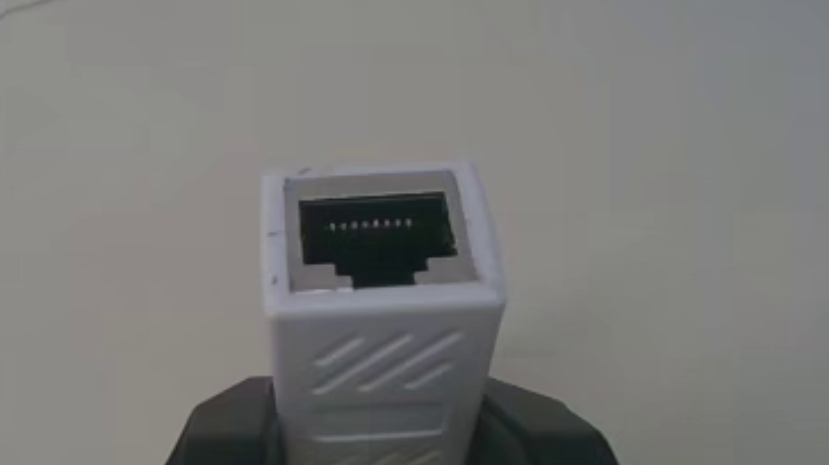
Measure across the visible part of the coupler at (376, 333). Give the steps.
Real size ≈ 2.0 cm
Endpoints: (271, 339), (498, 327)
Apparent size = √((498 - 271)² + (339 - 327)²) = 227 px
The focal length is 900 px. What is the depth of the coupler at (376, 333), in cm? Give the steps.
Distance from the camera = focal length × real size / apparent size = 900 × 2.0 / 227 = 7.9 cm
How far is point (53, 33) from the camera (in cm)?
22.3
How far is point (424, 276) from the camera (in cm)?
8.1
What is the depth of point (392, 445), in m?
0.09
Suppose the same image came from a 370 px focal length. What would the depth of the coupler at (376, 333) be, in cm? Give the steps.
Distance from the camera = focal length × real size / apparent size = 370 × 2.0 / 227 = 3.3 cm
